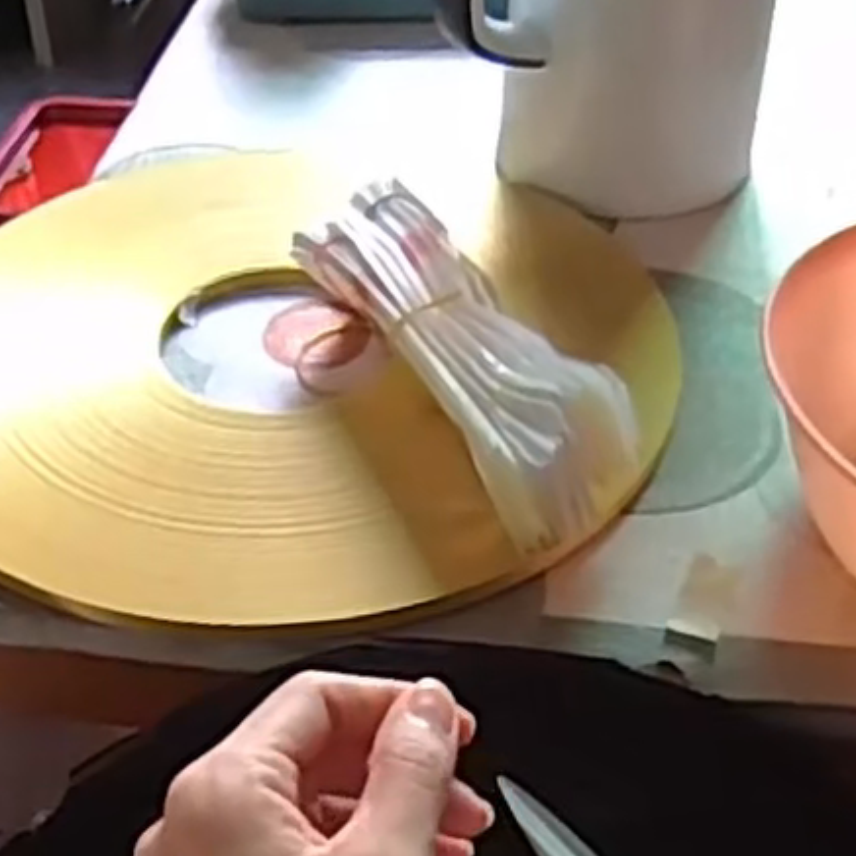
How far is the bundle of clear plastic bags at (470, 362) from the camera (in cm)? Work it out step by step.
Edges: (354, 192), (608, 519)
Physical size ≈ 18.1 cm
Apparent size = sqrt((608 - 354)^2 + (519 - 192)^2) = 414 px
Focal length ≈ 1320 px
Depth = focal length * physical size / apparent size = 1320 * 18.1 / 414 = 57.7 cm
